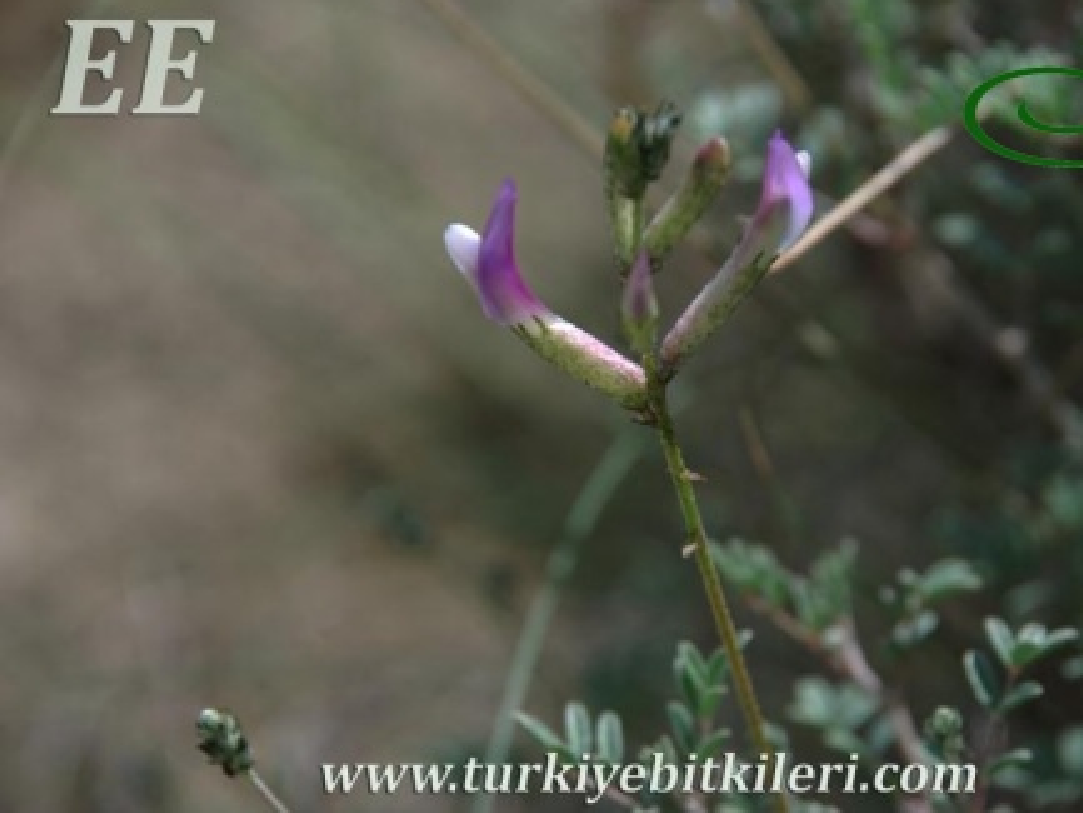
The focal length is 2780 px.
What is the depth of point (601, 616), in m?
0.394
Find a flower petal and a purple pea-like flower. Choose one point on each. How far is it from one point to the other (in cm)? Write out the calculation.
Flower petal: pixel (503, 266), depth ≈ 23.2 cm
Purple pea-like flower: pixel (749, 251), depth ≈ 23.5 cm
Offset across the image ≈ 2.1 cm
Depth offset = 23.5 - 23.2 = 0.3 cm
Total distance = sqrt(offset across the image^2 + depth offset^2) = sqrt(2.1^2 + 0.3^2) = 2.1 cm
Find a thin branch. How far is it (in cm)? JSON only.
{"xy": [869, 191], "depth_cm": 29.8}
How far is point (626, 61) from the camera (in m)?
0.401
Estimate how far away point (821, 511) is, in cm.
38.7
